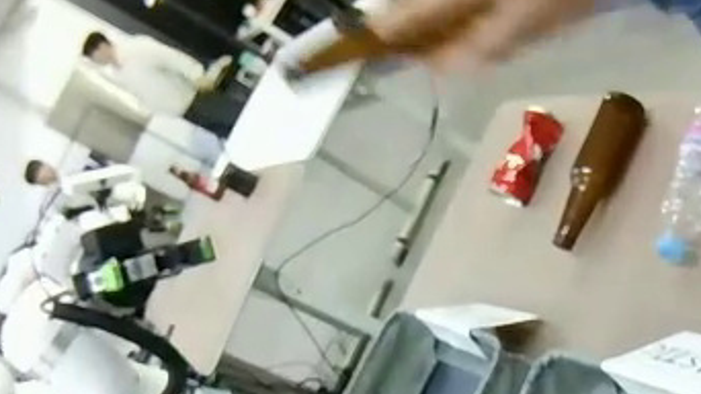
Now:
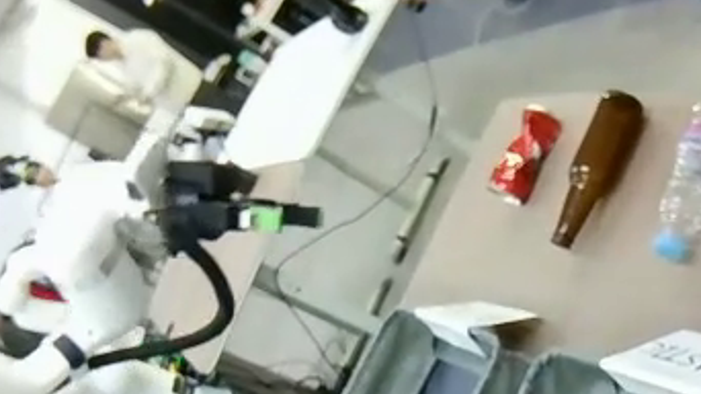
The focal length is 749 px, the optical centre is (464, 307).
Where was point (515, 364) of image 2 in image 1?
[516, 366]
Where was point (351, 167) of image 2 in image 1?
[352, 168]
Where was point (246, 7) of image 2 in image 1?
[248, 8]
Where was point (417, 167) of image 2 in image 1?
[417, 168]
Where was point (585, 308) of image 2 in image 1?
[586, 310]
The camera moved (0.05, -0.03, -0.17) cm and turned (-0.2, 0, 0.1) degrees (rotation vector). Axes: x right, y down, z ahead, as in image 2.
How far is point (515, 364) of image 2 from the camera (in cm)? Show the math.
Same point in image 1: (516, 366)
Lens distortion: small
Without the rotation = (516, 366) rotated by (0.2, 0, -0.1) degrees = (516, 363)
Shift in x = 516 − 515 = 1 px, too small to triangulate
Depth ≈ 74.9 cm
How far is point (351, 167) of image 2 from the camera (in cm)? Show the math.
Same point in image 1: (352, 168)
Lens distortion: small
Without the rotation = (352, 168) rotated by (0.2, 0, -0.1) degrees = (352, 165)
Shift in y = 165 − 167 = -2 px, too small to triangulate
Depth ≈ 300.7 cm
